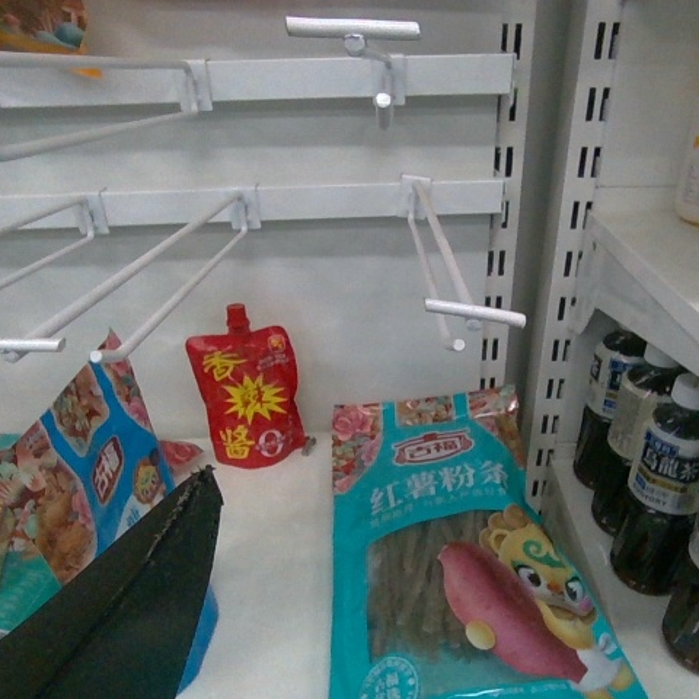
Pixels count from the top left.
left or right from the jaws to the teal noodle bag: right
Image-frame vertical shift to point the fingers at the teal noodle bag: down
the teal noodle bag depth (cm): 42.5
